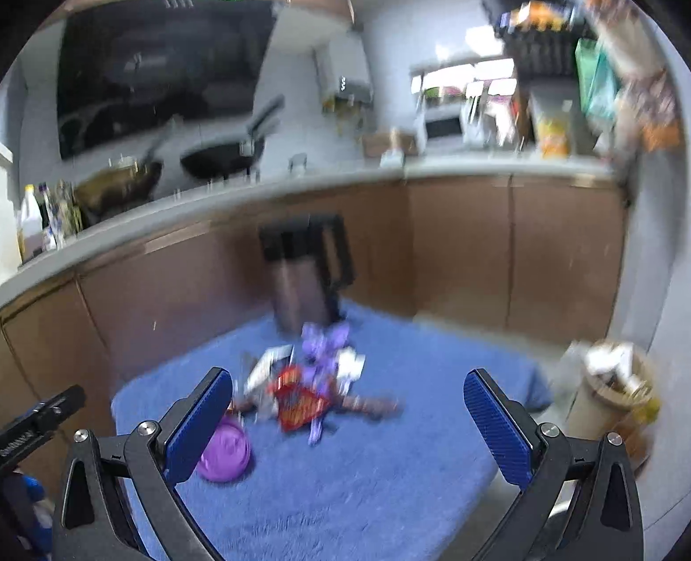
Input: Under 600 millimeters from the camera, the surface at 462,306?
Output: no
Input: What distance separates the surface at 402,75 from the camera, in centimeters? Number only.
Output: 134.7
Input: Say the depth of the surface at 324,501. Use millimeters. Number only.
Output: 217
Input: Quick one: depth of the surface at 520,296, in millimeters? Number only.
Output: 893
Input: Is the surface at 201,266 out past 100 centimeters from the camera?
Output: no
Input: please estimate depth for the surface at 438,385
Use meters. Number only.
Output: 0.361
